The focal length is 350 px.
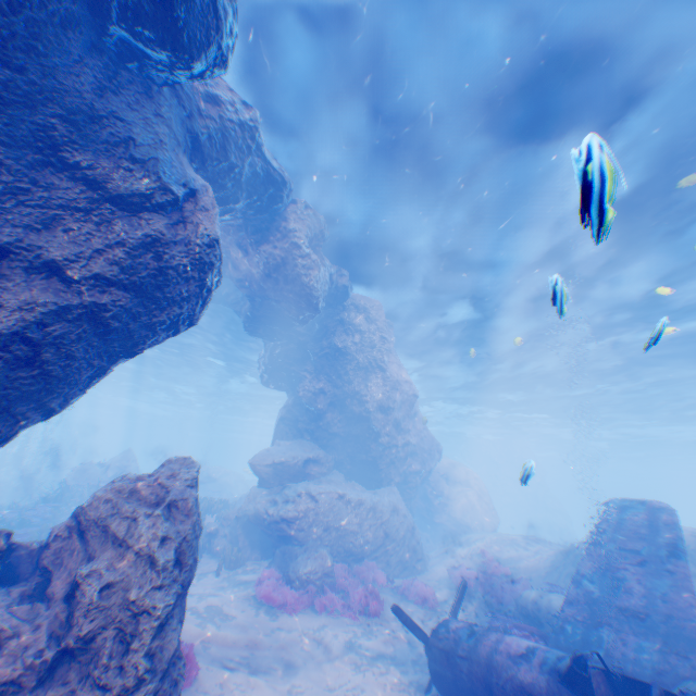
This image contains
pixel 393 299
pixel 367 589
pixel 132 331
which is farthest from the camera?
pixel 393 299

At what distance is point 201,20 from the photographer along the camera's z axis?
4.93m

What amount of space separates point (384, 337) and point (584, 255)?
29.2ft

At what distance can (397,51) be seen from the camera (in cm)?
805

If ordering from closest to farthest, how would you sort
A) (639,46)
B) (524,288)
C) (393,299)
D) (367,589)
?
1. (639,46)
2. (367,589)
3. (524,288)
4. (393,299)

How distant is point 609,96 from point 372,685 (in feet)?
49.0

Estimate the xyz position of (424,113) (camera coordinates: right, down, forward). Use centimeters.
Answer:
(205, -626, 929)

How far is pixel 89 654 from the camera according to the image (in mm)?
4605

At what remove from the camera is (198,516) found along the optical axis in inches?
273

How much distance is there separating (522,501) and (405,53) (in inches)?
2023

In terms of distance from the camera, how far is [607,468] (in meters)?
70.1

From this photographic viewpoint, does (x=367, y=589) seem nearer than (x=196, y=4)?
No

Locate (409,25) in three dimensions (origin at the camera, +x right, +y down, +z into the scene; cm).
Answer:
(134, -703, 759)

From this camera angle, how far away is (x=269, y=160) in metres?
10.1

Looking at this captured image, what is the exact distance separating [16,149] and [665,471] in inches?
3666

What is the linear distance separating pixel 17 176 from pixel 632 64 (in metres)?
12.0

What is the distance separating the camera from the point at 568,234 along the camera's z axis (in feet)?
41.9

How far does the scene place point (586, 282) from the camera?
601 inches

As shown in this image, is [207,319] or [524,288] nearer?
[524,288]

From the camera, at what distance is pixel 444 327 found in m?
20.6

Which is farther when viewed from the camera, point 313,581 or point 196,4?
point 313,581

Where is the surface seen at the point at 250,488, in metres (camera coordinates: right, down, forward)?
(-4.29, 6.21, 15.34)

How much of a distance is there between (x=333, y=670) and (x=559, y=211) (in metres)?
14.9
